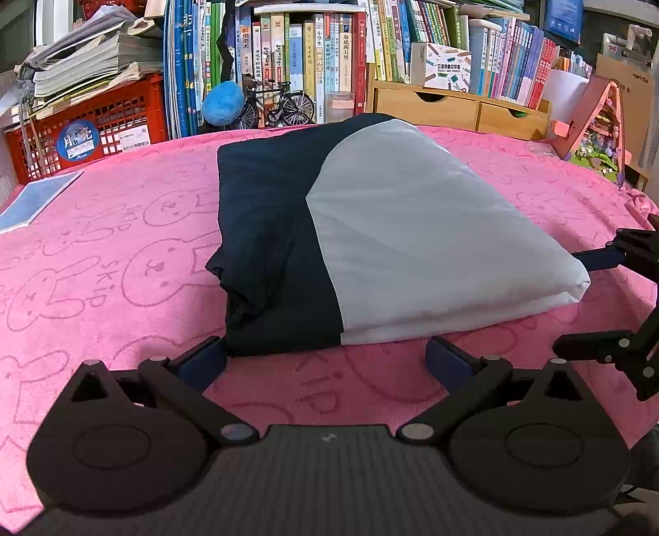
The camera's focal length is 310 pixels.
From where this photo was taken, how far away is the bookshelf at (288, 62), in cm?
45.4 cm.

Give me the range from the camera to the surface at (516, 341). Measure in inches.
6.0 in.

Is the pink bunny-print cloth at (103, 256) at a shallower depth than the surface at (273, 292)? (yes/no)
No.

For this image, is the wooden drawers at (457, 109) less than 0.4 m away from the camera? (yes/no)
No.

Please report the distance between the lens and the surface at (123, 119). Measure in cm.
38.3 cm.

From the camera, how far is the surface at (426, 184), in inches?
8.4 in.

